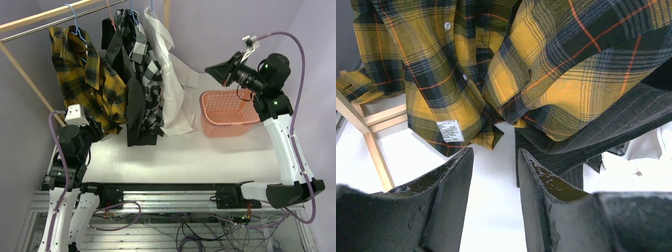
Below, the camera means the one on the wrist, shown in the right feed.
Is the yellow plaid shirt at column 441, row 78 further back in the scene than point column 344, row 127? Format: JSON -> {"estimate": false}
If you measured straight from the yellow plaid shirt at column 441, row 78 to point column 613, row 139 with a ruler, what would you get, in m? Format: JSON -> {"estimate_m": 0.24}
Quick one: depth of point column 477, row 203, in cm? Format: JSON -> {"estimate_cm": 37}
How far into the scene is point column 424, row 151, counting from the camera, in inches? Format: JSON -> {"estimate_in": 15}
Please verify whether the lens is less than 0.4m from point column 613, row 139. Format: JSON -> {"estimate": true}
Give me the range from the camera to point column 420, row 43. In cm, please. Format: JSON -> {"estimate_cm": 26}
